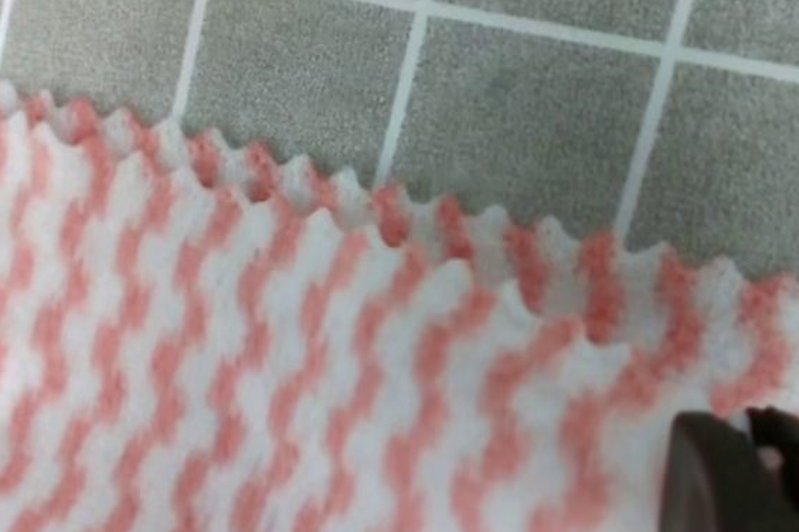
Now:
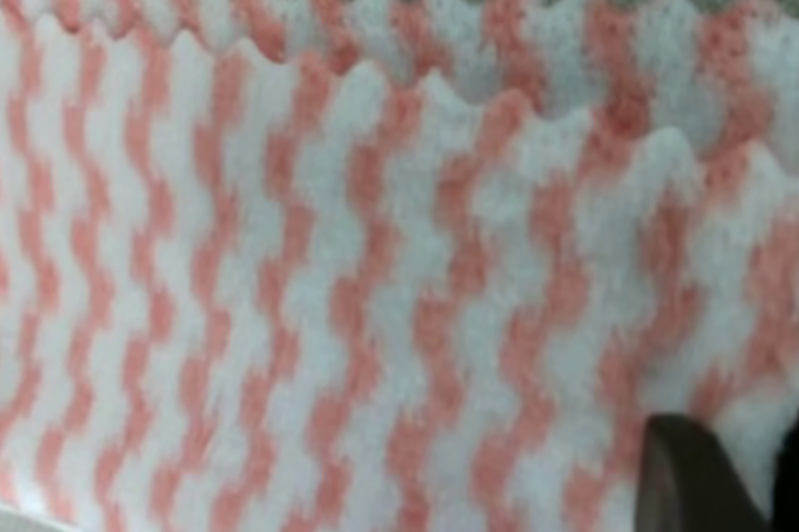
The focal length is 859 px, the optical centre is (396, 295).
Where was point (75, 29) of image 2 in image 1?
[209, 184]
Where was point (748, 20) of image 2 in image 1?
[780, 292]
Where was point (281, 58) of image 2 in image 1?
[398, 244]
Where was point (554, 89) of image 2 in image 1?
[629, 311]
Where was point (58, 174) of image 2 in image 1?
[156, 301]
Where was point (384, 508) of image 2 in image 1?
out of view
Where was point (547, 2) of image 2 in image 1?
[629, 248]
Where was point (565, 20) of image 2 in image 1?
[646, 264]
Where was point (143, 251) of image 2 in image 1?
[225, 379]
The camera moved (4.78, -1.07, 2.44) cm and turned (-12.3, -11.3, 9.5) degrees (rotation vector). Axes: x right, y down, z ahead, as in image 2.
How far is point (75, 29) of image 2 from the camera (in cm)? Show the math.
In image 1: (209, 184)
Lens distortion: small
With the camera's turn undone = (209, 184) rotated by (12.3, 11.3, -9.5) degrees = (345, 14)
Parallax in x = 345 - 75 = 270 px
Pixels from centre = 345 - 396 = -51 px
Depth = (focal length × move right - pixels from centre × move ahead) / parallax = (859 × 4.78 - (-51) × 2.44) / 270 = (4106.02 - (-124.44)) / 270 = 4230.46 / 270 = 15.7 cm
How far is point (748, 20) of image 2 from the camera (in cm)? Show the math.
In image 1: (780, 292)
Lens distortion: small
With the camera's turn undone = (780, 292) rotated by (12.3, 11.3, -9.5) degrees = (1001, 3)
Parallax in x = 1001 - 748 = 253 px
Pixels from centre = 1001 - 396 = 605 px
Depth = (focal length × move right - pixels from centre × move ahead) / parallax = (859 × 4.78 - 605 × 2.44) / 253 = (4106.02 - 1476.2) / 253 = 2629.82 / 253 = 10.4 cm
